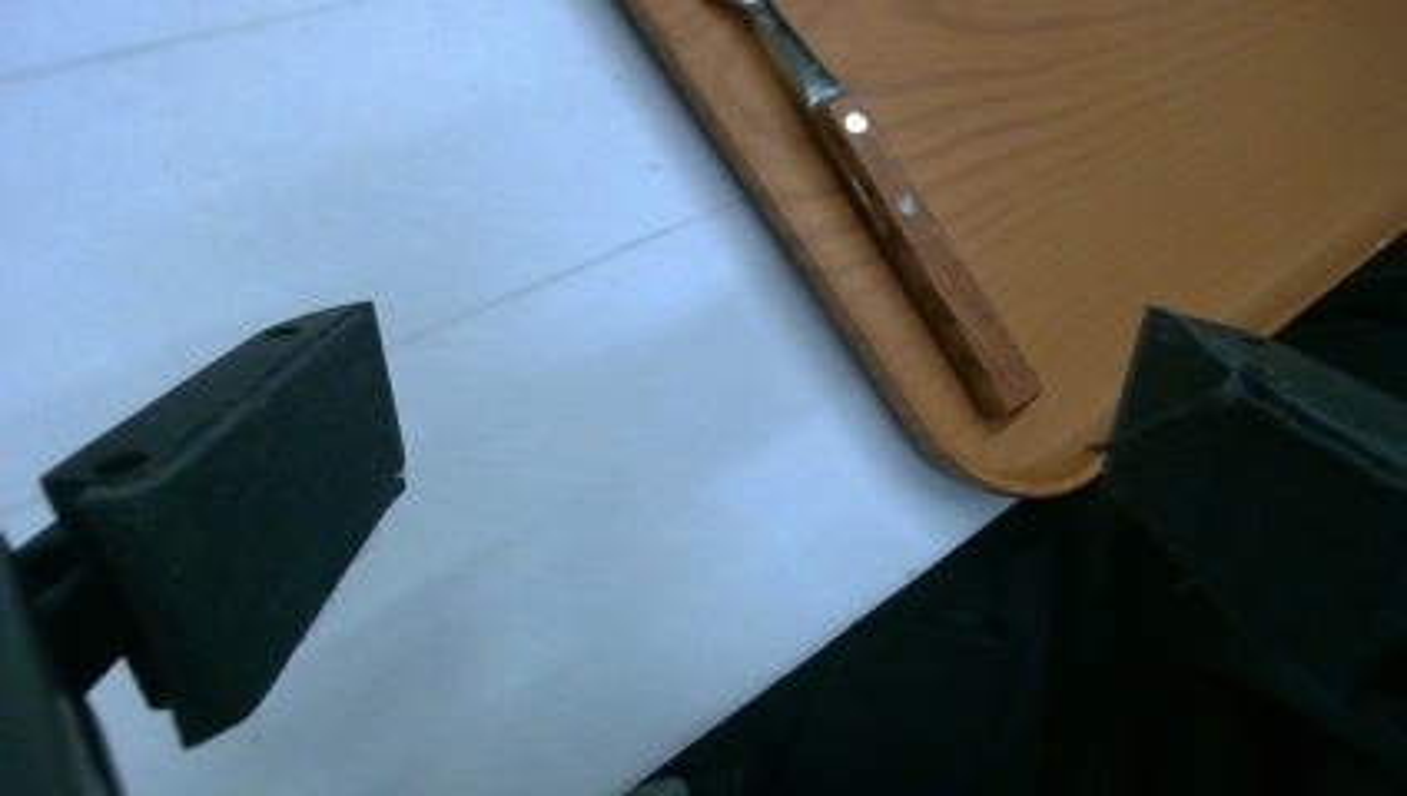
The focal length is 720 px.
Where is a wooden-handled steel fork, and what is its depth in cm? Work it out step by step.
Position in the image: (1000, 376)
Edges: (861, 211), (909, 181)
Size in the image = √((909 − 861)² + (211 − 181)²) = 57 px
Physical size ≈ 1.6 cm
Distance from the camera = focal length × physical size / size in the image = 720 × 1.6 / 57 = 20.2 cm
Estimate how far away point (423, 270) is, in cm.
16.7
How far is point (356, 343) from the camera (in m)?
0.079
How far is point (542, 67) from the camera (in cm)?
19.4
